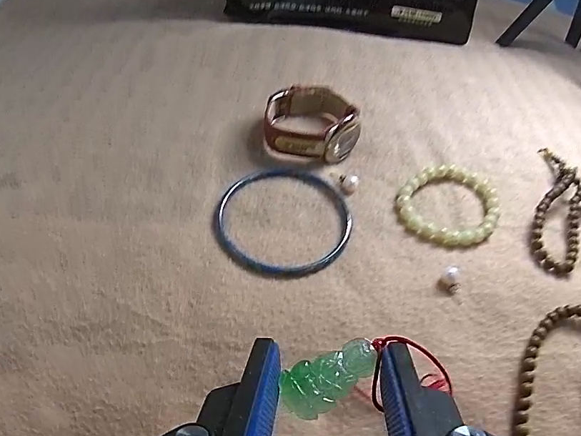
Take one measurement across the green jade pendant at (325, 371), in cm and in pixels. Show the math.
Real size ≈ 1.5 cm
Edges: (317, 356), (341, 399)
Apparent size = √((341 - 317)² + (399 - 356)²) = 49 px
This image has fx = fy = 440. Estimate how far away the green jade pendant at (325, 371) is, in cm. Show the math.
Distance from the camera = focal length · real size / apparent size = 440 · 1.5 / 49 = 13.5 cm
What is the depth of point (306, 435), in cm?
16.5
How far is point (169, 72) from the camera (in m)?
0.306
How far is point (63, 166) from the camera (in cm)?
23.8
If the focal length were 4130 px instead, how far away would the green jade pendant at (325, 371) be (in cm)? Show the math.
Distance from the camera = focal length · real size / apparent size = 4130 · 1.5 / 49 = 126.4 cm
